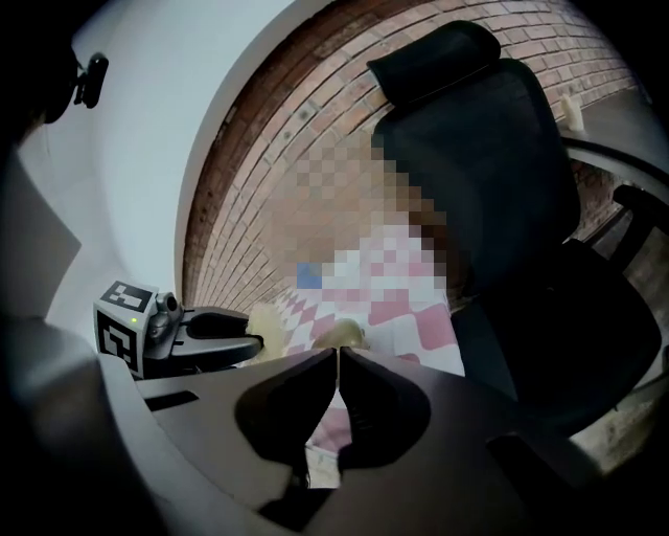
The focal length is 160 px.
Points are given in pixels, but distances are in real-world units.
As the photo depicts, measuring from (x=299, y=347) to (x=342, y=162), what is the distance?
57.5cm

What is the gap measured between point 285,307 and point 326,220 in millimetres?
429

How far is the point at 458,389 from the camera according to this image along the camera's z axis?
43mm

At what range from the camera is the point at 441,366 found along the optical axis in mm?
149

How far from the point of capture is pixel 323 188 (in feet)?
1.744

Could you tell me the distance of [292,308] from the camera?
63.5cm

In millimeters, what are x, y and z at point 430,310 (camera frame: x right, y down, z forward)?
(141, 62, 214)

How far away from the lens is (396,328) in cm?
23.6

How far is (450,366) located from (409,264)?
0.217 m

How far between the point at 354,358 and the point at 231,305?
1534 millimetres

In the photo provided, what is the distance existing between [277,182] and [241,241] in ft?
1.303

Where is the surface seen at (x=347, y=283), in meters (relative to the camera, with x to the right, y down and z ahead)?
(0.033, 0.041, 0.455)

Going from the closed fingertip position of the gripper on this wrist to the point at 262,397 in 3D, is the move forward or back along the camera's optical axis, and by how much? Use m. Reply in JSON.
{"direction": "back", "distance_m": 0.063}

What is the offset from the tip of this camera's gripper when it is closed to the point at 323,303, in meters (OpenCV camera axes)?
(-0.031, 0.049, 0.366)

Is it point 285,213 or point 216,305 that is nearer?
point 285,213

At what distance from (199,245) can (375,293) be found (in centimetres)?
115.6

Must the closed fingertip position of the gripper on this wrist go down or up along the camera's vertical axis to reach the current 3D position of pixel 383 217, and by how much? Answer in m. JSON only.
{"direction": "up", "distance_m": 0.239}

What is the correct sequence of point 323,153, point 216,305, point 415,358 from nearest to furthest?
point 415,358, point 323,153, point 216,305

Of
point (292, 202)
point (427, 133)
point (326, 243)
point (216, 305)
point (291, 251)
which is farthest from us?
point (216, 305)

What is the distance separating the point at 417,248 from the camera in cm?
33.4

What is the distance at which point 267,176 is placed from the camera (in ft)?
1.752

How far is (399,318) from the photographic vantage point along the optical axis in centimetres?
24.5

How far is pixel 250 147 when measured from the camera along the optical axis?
0.468m

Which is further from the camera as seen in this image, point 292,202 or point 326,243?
point 326,243

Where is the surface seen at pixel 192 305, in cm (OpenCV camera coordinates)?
(-183.1, 46.1, 160.0)

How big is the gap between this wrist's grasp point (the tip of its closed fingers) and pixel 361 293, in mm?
275

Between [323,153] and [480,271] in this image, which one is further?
[323,153]
